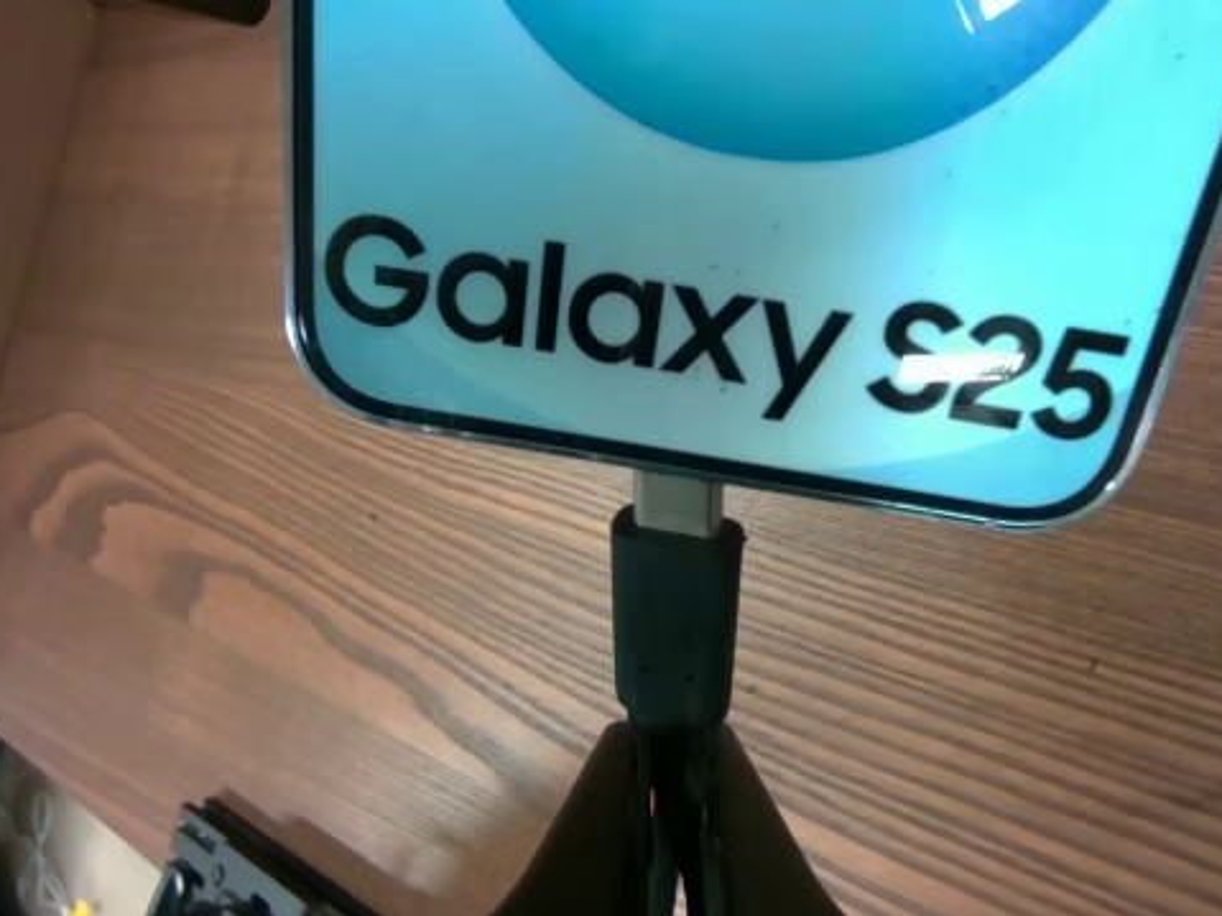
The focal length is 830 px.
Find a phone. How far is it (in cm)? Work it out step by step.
Location: (771, 243)
Opposite edges: (292, 264), (1205, 264)
Size in pixels = 1205 - 292 = 913 px
True size ≈ 7.0 cm
Depth = focal length · true size / size in pixels = 830 · 7.0 / 913 = 6.4 cm
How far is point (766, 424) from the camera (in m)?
0.07
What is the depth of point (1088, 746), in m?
0.27
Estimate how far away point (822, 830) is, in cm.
30.9
